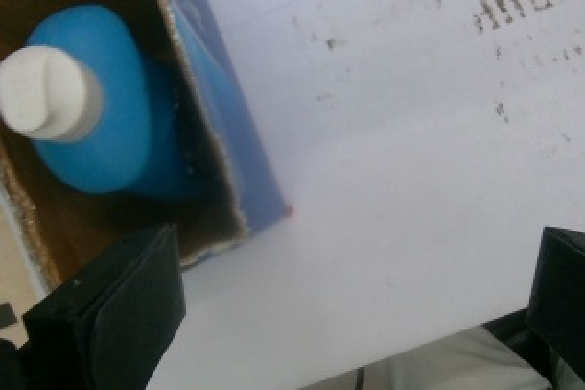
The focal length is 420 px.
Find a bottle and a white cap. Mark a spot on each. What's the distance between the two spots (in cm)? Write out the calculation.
Bottle: pixel (85, 93), depth: about 14.7 cm
White cap: pixel (46, 91), depth: about 13.8 cm
Difference across the image: about 0.8 cm
Depth difference = 14.7 - 13.8 = 0.9 cm
Total distance = sqrt(difference across the image^2 + depth difference^2) = sqrt(0.8^2 + 0.9^2) = 1.2 cm
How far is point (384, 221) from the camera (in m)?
0.342
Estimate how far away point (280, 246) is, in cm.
34.6
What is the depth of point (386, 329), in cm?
35.3
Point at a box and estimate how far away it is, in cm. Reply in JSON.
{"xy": [73, 223], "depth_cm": 21.0}
